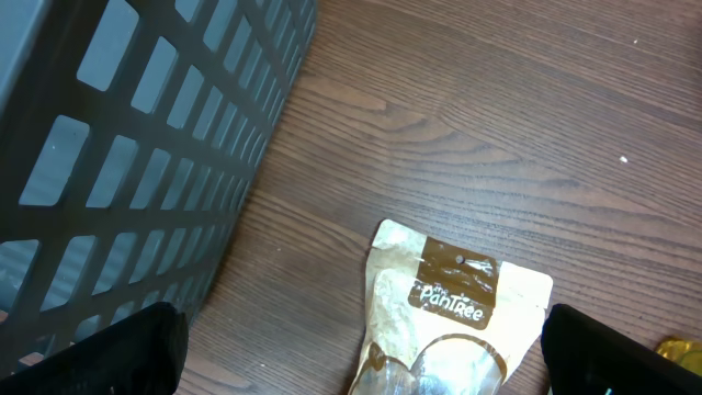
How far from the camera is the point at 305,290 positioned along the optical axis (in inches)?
12.75

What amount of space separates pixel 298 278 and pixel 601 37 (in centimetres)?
35.7

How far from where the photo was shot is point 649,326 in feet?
1.006

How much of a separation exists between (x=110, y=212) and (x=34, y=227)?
32 mm

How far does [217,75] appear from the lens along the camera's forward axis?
0.590ft

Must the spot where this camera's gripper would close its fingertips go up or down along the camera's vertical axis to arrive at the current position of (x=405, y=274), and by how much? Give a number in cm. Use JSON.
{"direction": "down", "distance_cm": 3.1}

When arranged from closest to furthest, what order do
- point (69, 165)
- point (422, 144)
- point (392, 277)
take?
point (69, 165) < point (392, 277) < point (422, 144)

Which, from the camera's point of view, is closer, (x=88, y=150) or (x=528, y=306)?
(x=88, y=150)

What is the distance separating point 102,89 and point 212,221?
155 millimetres

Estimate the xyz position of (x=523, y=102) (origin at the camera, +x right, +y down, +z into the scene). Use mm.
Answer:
(157, -88, 326)

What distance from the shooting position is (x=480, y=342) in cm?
29.8

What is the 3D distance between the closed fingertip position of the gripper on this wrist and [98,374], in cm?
5.5

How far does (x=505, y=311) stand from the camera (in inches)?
11.82

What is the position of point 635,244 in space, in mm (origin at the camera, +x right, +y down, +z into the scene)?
(251, 40, 312)

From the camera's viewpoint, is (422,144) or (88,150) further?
(422,144)

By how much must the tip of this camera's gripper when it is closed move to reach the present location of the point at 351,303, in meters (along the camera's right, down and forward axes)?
(0.000, 0.061, 0.226)

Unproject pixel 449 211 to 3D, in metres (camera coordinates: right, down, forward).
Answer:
(0.087, 0.012, 0.322)

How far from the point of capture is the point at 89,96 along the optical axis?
109 millimetres

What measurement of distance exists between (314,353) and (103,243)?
0.224 metres

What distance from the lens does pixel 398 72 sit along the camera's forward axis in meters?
0.334

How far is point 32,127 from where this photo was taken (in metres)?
0.095

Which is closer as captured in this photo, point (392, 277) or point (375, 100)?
point (392, 277)

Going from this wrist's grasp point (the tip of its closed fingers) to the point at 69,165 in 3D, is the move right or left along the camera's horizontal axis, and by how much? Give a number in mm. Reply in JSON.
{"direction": "left", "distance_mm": 89}

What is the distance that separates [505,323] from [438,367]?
68mm

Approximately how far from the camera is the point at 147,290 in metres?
0.197

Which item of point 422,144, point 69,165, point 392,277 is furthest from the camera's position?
point 422,144

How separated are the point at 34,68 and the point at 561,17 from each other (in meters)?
0.391
